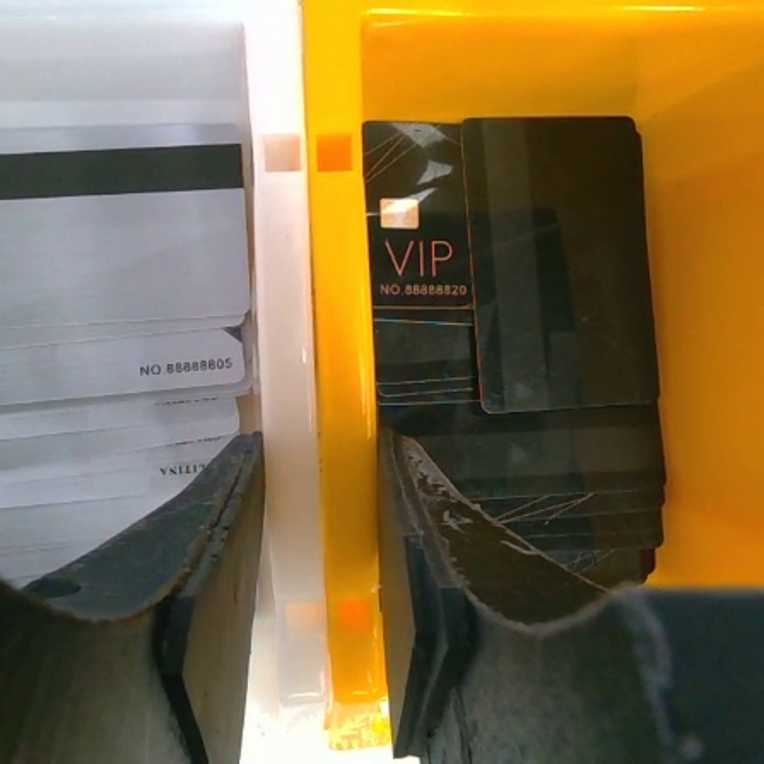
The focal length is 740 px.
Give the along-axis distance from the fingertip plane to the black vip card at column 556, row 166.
0.098 m
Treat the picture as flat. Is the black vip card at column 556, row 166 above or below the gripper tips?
above
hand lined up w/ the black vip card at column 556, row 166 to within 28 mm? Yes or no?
no
